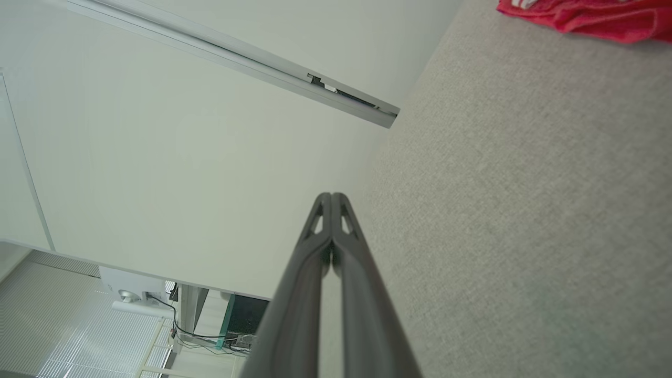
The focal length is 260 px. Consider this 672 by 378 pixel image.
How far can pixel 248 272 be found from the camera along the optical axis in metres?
1.143

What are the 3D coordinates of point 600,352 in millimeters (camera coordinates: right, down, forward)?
(114, 71, 102)

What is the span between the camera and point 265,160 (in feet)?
2.575

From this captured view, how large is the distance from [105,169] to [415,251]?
3.257 ft

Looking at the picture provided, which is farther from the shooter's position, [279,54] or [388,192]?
[279,54]

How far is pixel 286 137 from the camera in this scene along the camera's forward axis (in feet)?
2.419

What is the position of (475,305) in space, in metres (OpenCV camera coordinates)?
(0.091, 0.077, 0.164)

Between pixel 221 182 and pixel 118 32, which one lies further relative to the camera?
pixel 221 182

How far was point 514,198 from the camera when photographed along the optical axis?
160 millimetres

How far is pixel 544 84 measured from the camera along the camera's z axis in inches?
6.41

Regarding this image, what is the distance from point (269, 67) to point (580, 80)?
62.2 cm

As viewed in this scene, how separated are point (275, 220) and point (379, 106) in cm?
53.7

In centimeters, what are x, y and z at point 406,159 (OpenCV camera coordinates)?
(8.7, -3.2, 30.9)

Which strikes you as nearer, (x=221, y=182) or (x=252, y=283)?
(x=221, y=182)

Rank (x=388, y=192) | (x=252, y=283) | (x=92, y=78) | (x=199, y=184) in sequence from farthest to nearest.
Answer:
1. (x=252, y=283)
2. (x=199, y=184)
3. (x=92, y=78)
4. (x=388, y=192)

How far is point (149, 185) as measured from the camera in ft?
2.761

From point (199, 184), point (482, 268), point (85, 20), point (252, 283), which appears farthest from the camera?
point (252, 283)

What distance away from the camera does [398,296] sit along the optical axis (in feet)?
0.778

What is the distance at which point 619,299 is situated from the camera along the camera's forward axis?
4.02 inches

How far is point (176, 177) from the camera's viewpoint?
32.43 inches

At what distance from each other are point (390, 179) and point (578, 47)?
0.211 meters

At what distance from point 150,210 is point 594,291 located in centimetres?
111.5

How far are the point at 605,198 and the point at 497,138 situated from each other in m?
0.081
